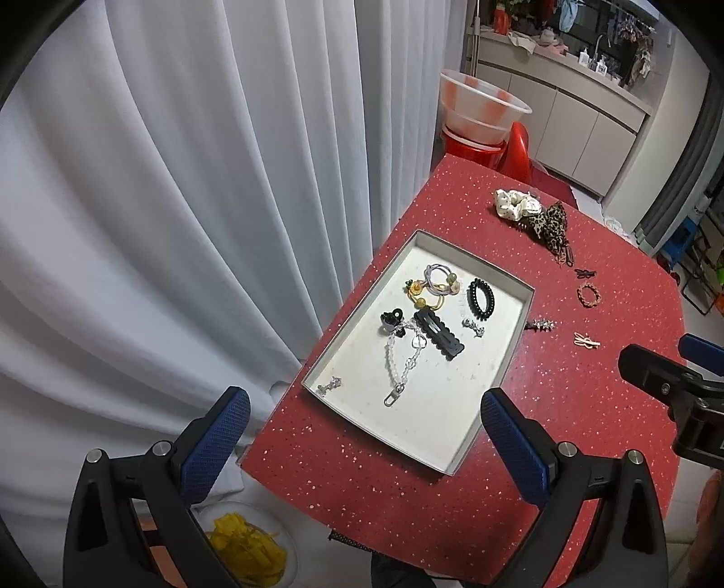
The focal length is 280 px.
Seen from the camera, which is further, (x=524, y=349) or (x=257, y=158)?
(x=524, y=349)

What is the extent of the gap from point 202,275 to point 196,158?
0.576 feet

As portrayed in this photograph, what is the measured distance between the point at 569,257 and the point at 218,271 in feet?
2.029

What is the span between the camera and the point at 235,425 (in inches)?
3.67

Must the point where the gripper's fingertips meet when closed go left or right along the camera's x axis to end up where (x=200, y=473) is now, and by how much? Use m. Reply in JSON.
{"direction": "left", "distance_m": 0.051}

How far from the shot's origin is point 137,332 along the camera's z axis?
10.88 inches

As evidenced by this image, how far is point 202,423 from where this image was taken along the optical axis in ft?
0.254

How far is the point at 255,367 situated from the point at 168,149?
22.36 inches

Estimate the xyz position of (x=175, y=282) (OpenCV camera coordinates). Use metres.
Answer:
(-0.289, -0.039, 0.355)

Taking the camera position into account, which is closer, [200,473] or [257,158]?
[200,473]

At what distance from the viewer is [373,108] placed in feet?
1.869

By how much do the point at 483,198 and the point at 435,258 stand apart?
0.712ft

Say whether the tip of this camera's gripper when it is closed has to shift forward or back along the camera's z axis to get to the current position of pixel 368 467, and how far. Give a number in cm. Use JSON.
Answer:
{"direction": "forward", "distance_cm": 16.5}

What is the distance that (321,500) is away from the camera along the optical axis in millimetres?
275

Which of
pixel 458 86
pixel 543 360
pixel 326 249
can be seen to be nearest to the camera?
pixel 543 360

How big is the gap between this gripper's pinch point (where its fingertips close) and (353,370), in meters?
0.230

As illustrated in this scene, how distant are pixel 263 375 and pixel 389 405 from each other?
513mm

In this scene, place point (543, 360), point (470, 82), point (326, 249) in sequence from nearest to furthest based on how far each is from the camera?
point (543, 360) < point (326, 249) < point (470, 82)

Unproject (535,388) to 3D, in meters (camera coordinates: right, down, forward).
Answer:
(0.240, 0.112, 0.326)

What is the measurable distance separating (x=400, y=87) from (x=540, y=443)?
2.645 ft

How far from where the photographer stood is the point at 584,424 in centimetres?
28.9

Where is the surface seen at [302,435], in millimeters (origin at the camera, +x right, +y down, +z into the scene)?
(-77, 160, 318)

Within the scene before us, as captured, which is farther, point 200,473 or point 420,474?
point 420,474

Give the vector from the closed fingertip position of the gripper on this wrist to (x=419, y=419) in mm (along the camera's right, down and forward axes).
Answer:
(68, 102, 189)

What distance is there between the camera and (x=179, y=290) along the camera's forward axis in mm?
370

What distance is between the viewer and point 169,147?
0.229 metres

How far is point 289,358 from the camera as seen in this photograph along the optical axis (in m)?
0.712
